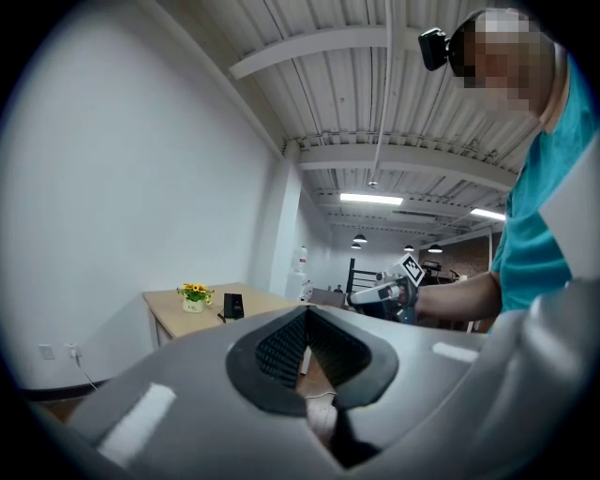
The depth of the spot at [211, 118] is 81 cm.
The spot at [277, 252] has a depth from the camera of 169 cm.
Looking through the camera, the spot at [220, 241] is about 117 cm away.
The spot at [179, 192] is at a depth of 76 cm.
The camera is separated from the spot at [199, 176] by 88 cm.
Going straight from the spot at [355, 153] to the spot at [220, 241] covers 193 cm.
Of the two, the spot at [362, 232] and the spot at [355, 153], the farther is the spot at [362, 232].
